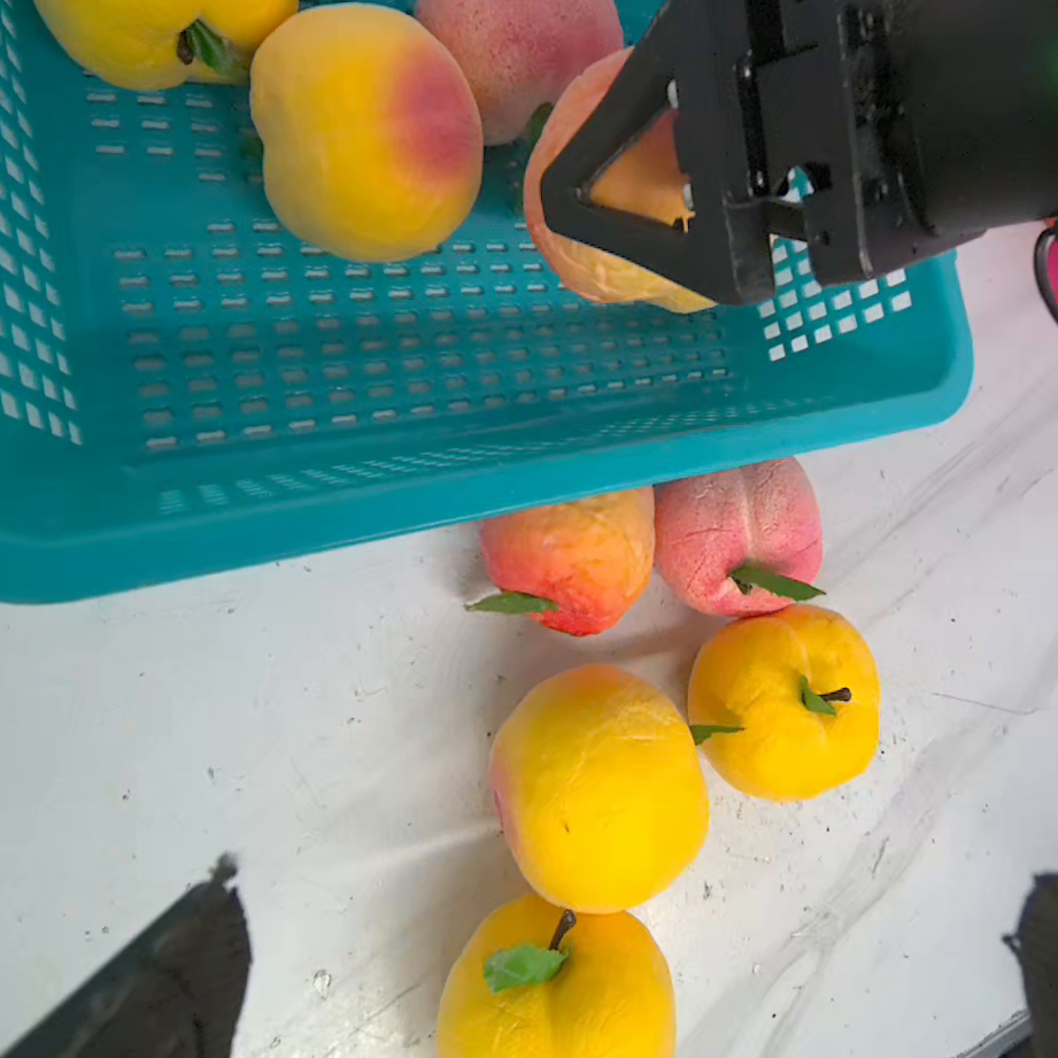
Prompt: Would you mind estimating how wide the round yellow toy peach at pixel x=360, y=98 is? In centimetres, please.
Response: 7.1 centimetres.

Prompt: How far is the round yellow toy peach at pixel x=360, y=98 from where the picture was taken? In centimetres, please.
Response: 24.3 centimetres.

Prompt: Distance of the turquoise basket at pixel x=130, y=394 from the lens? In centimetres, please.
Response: 26.2 centimetres.

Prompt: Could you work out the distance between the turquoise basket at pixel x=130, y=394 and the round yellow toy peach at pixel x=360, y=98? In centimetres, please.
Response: 12.1 centimetres.

